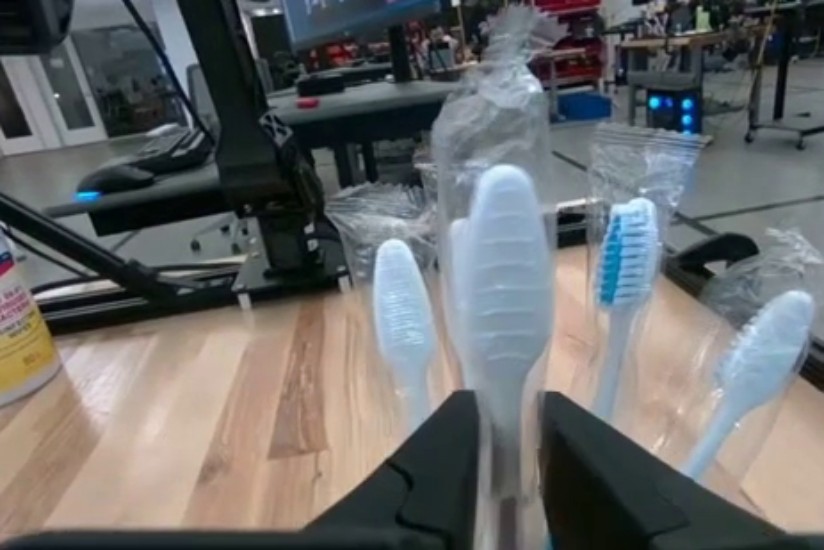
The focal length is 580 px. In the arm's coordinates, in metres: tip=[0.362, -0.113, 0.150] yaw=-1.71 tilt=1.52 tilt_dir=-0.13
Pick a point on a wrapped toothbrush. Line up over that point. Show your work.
Wrapped toothbrush: at (509, 276)
Going straight down, the gripper lands at: (507, 412)
Error right in the image ≈ 0.003 m
Error up in the image ≈ -0.004 m
Image right, in the arm's axes = (cos(yaw), sin(yaw)) = (cos(-1.71), sin(-1.71)) = (-0.139, -0.990)
Image up, in the arm's axes = (-sin(yaw), cos(yaw)) = (0.990, -0.139)
Move = error right · image right + error up · image up = 0.003 · (-0.139, -0.990) + (-0.004) · (0.990, -0.139) = (-0.004, -0.002) m
Target = tip + move = (0.362, -0.113) + (-0.004, -0.002) = (0.358, -0.115) m
Distance to move = √((-0.004)² + (-0.002)²) = 0.004 m
Already lined up (within 0.02 m)? 0.004 < 0.02, so yes
